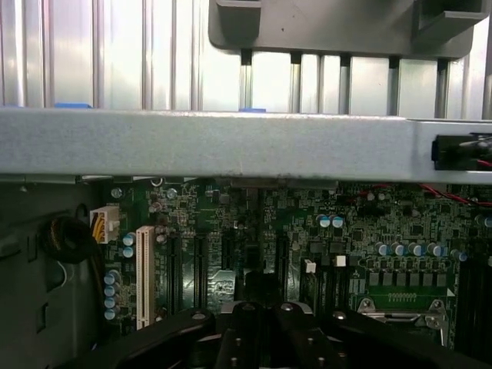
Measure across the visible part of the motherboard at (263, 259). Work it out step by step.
Actual span ≈ 27.2 cm
Opposite edges: (105, 255), (459, 266)
Span in the image = √((459 − 105)² + (266 − 255)²) = 354 px
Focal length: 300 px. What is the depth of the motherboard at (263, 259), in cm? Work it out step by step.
Depth = focal length × actual span / span in the image = 300 × 27.2 / 354 = 23.1 cm
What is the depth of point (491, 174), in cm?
7.9
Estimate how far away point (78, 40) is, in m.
0.234
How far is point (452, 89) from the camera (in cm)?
24.4
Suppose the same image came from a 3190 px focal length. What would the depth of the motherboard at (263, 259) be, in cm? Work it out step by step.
Depth = focal length × actual span / span in the image = 3190 × 27.2 / 354 = 245.1 cm
